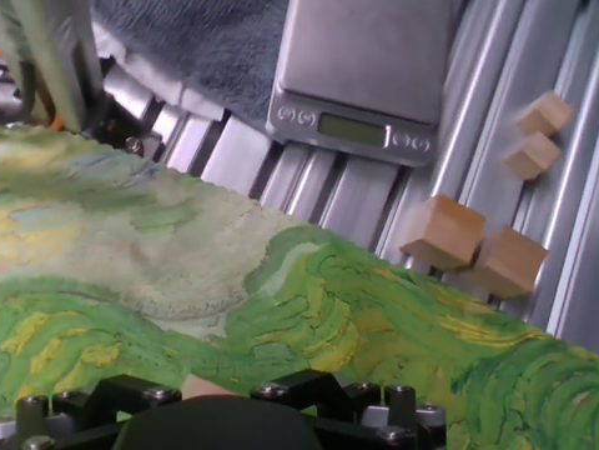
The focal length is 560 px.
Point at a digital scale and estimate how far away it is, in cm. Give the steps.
Location: (365, 48)
Edges: (279, 64), (442, 84)
Apparent size = √((442 - 279)² + (84 - 64)²) = 164 px
Actual size ≈ 10.3 cm
Distance = focal length × actual size / apparent size = 560 × 10.3 / 164 = 35.2 cm
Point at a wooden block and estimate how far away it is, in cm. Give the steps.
Location: (548, 113)
Edges: (531, 103), (558, 131)
Apparent size = √((558 - 531)² + (131 - 103)²) = 39 px
Actual size ≈ 2.4 cm
Distance = focal length × actual size / apparent size = 560 × 2.4 / 39 = 34.5 cm
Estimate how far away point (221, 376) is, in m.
0.31
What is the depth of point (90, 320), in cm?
30.9
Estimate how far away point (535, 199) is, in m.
0.37
